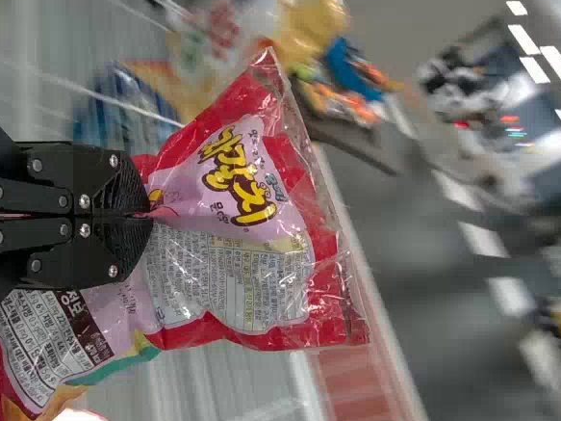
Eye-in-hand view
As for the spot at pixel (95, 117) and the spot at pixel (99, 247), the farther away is the spot at pixel (95, 117).
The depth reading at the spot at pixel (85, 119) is 19 inches.
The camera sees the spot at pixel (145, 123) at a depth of 19 inches.
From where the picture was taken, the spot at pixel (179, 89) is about 19 inches away.
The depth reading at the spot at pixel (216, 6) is 17 inches.
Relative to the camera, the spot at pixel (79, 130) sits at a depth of 19 inches.
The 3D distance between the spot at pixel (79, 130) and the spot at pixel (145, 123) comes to 4 inches.
